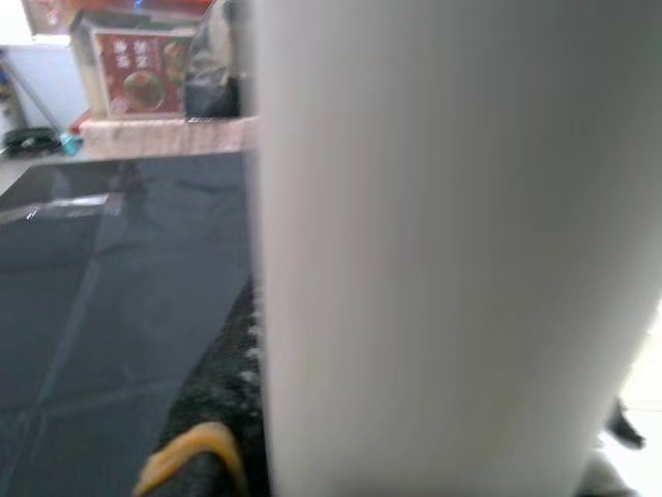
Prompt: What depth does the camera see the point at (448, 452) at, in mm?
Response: Roughly 64 mm from the viewpoint.

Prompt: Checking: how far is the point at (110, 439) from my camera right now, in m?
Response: It's roughly 0.234 m from the lens.

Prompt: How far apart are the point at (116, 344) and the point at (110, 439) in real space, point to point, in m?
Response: Around 0.081 m, point to point.

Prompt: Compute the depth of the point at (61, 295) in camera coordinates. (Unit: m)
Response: Roughly 0.350 m.

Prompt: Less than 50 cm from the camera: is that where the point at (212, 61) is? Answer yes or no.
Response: no

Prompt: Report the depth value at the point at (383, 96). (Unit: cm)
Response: I'd say 4.5 cm.

